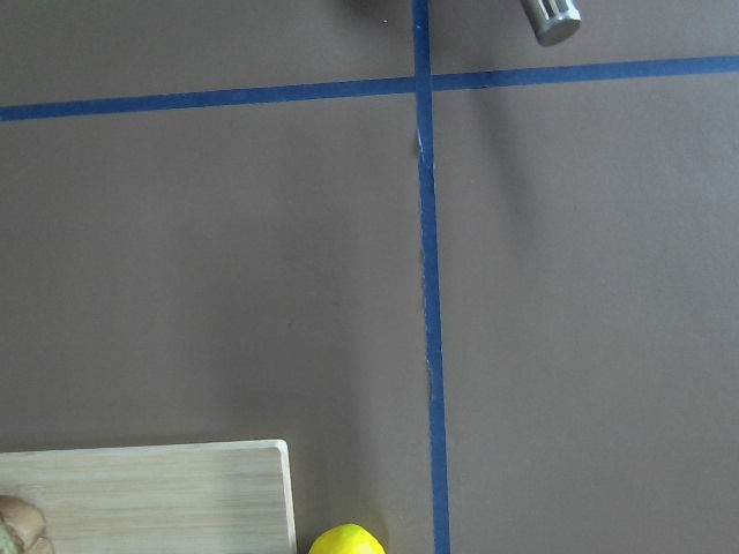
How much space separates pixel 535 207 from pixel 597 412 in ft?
0.460

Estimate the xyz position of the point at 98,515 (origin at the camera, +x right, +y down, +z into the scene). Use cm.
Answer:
(-18.1, 16.1, 35.5)

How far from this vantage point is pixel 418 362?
354 millimetres

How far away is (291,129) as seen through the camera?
356mm

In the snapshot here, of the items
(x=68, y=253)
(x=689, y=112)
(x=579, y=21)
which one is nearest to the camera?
(x=579, y=21)

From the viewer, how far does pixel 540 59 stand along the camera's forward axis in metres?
0.345

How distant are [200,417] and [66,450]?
0.317 ft

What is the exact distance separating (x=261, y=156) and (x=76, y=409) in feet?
0.711

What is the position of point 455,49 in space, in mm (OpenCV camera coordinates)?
(56, -148, 348)

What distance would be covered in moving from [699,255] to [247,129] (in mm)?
306

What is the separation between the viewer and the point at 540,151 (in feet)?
1.135

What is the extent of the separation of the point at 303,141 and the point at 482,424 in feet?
0.729

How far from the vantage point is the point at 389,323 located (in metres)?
0.355

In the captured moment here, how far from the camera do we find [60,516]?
0.357 metres

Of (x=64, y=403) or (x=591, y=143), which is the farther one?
(x=64, y=403)

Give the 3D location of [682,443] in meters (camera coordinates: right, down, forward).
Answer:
(0.203, 0.110, 0.345)

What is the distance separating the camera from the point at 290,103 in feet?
1.165

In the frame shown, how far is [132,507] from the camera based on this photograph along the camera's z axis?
0.354 m

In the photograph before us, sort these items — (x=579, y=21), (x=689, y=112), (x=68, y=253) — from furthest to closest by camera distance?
(x=68, y=253) > (x=689, y=112) > (x=579, y=21)

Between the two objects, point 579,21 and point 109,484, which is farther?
point 109,484

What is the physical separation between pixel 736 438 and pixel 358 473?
247mm

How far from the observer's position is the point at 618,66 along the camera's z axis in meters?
0.342

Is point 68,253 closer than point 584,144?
No
